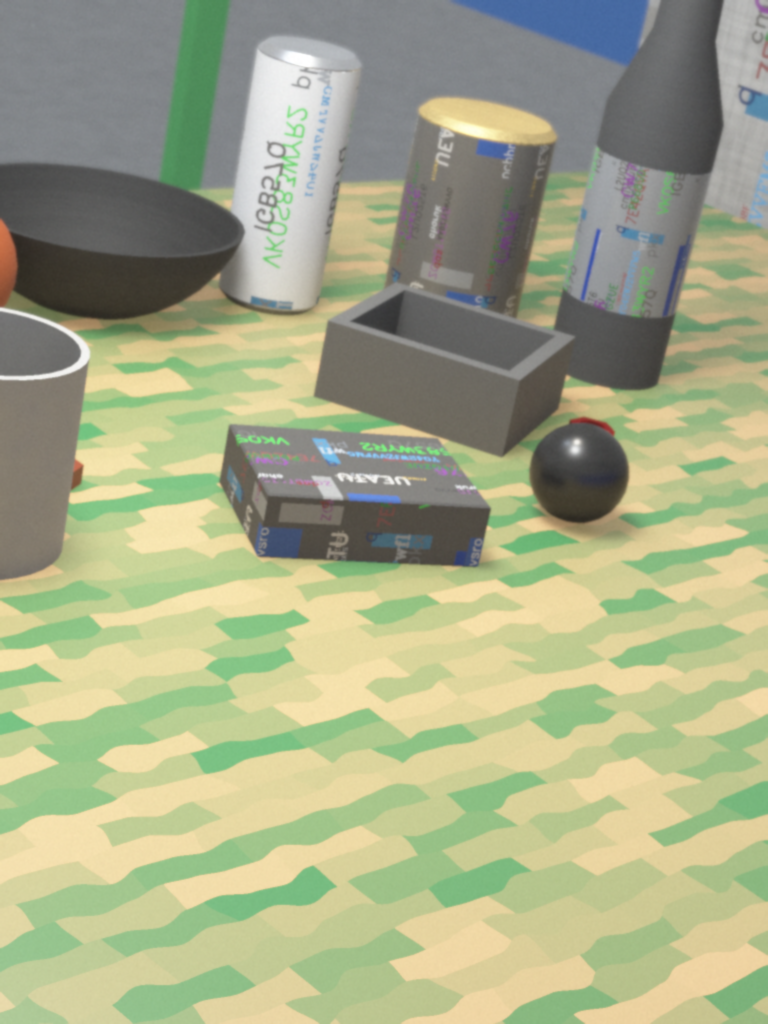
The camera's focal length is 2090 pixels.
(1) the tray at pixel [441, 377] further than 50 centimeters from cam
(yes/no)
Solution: yes
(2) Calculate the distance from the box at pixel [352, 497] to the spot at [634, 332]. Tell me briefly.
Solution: Roughly 30 centimeters.
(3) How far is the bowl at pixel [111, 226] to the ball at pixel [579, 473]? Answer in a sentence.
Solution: I'd say 34 centimeters.
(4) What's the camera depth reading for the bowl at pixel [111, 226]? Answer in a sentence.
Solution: That's 109 centimeters.
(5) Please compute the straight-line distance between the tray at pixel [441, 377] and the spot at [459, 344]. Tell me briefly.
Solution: About 8 centimeters.
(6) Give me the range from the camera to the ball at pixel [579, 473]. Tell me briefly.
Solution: Looks like 87 centimeters.
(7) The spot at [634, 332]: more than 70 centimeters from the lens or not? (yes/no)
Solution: yes
